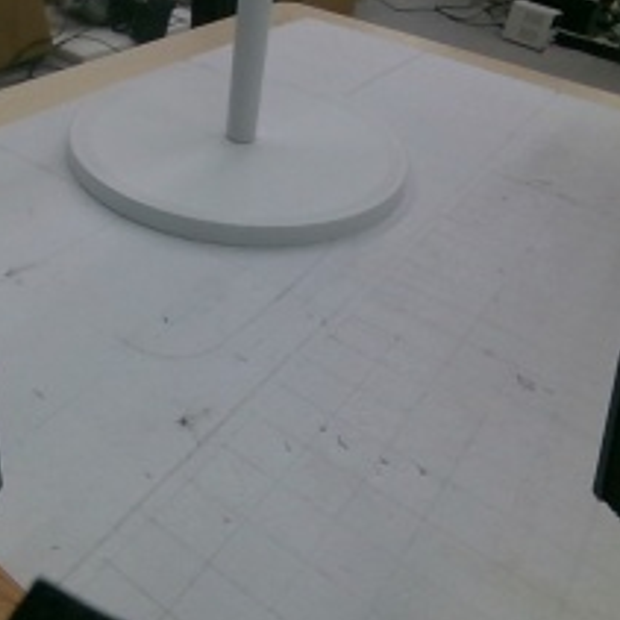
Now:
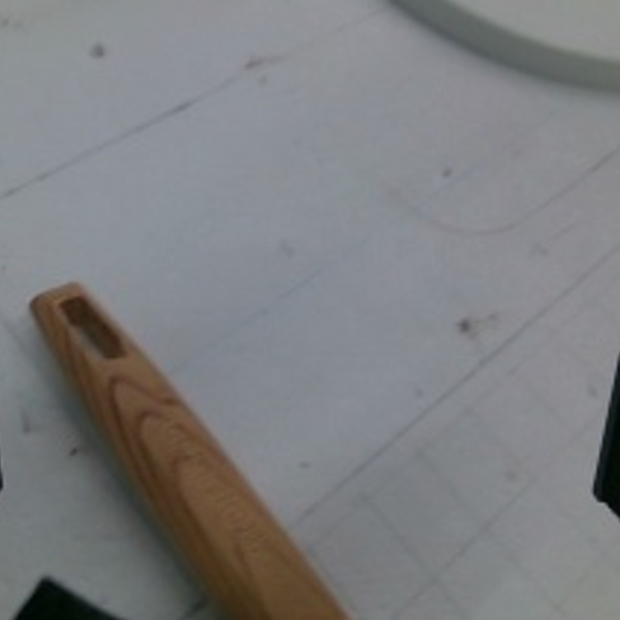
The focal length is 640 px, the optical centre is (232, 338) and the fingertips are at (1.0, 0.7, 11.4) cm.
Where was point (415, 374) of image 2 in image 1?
[145, 463]
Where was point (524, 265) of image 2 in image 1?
[228, 371]
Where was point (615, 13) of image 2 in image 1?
[280, 196]
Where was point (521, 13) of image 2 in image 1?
[211, 207]
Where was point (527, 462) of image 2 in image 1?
[239, 508]
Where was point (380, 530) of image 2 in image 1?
[120, 583]
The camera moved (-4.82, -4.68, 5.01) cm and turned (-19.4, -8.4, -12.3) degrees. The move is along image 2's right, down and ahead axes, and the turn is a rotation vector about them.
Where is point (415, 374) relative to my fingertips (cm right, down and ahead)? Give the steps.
Match in image 1: (145, 463)
Lens distortion: small
With the camera's turn undone = (145, 463) rotated by (19.4, 8.4, 12.3) degrees = (239, 234)
Parallax in x = 239 − 415 = -176 px
Pixels from centre = 239 − 232 = 7 px
Depth = (focal length × move right − pixels from centre × move ahead) ÷ parallax = (640 × (-4.82) − 7 × 5.01) ÷ (-176) = (-3084.8 − 35.07) ÷ (-176) = -3119.87 ÷ (-176) = 17.7 cm
Right of the camera = (x − centre x) × depth ÷ focal length = (415 − 232) × 17.7 ÷ 640 = 5.1 cm
Down from the camera = (y − centre y) × depth ÷ focal length = (374 − 338) × 17.7 ÷ 640 = 1.0 cm
From the fingertips = (right, down, depth) − fingertips = (5.1, 1.0, 17.7) − (1.0, 0.7, 11.4) = (4.1, 0.3, 6.3) cm
Would closing now pinch that exact spot? no
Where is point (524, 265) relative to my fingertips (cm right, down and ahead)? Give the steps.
Match in image 1: (228, 371)
Lens distortion: small
With the camera's turn undone = (228, 371) rotated by (19.4, 8.4, 12.3) degrees = (341, 158)
Parallax in x = 341 − 524 = -183 px
Pixels from centre = 341 − 232 = 109 px
Depth = (focal length × move right − pixels from centre × move ahead) ÷ parallax = (640 × (-4.82) − 109 × 5.01) ÷ (-183) = (-3084.8 − 546.09) ÷ (-183) = -3630.89 ÷ (-183) = 19.8 cm
Right of the camera = (x − centre x) × depth ÷ focal length = (524 − 232) × 19.8 ÷ 640 = 9.0 cm
Down from the camera = (y − centre y) × depth ÷ focal length = (265 − 338) × 19.8 ÷ 640 = -2.3 cm
From the fingertips = (right, down, depth) − fingertips = (9.0, -2.3, 19.8) − (1.0, 0.7, 11.4) = (8.0, -3.0, 8.4) cm
Would closing now pinch that exact spot? no
